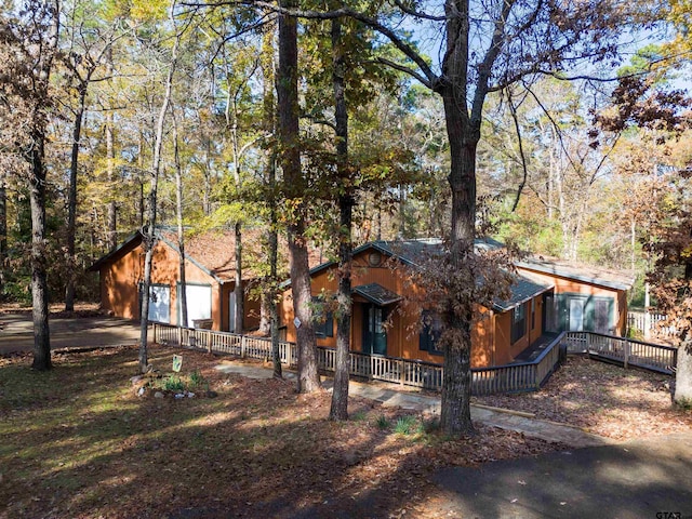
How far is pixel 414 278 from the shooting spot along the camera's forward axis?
312 inches

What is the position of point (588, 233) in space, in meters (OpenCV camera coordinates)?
(20.24, -2.21, 38.19)

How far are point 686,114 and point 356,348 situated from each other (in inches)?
468

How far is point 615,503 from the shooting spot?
598 centimetres

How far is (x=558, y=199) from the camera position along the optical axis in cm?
3728

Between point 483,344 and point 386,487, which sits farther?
point 483,344

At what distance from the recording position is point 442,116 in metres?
30.5

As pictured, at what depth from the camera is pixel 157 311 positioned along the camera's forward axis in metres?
25.8

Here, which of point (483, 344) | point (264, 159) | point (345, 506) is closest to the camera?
point (345, 506)

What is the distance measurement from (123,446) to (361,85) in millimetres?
8546

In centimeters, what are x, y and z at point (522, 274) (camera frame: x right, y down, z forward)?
(844, 70, 2186)

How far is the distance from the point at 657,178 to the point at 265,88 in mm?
15624

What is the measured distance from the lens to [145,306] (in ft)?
45.4

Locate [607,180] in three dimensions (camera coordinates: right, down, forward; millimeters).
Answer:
(19256, -5860, 33781)

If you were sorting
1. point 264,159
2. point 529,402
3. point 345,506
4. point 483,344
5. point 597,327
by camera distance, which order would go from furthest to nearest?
point 597,327, point 264,159, point 483,344, point 529,402, point 345,506

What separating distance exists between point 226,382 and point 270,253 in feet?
13.0

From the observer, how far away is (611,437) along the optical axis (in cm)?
861

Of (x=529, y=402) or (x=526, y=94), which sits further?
(x=529, y=402)

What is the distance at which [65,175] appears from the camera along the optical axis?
92.1 feet

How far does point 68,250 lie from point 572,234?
34732 millimetres

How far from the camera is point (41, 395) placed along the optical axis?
1180 cm

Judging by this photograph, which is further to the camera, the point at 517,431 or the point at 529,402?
the point at 529,402

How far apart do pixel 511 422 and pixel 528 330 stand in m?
10.7
